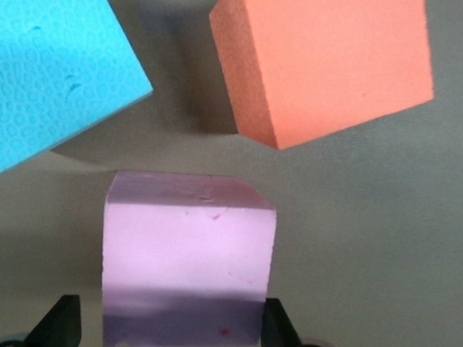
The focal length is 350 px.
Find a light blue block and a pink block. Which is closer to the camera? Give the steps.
Light blue block: at (23, 48), depth ≈ 10.5 cm
Pink block: at (189, 239), depth ≈ 13.0 cm
Depths: 10.5 < 13.0
Closer: light blue block
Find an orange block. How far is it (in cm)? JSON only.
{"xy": [323, 45], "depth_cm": 11.8}
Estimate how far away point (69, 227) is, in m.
0.183
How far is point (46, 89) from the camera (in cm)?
10.9
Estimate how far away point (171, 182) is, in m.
0.166
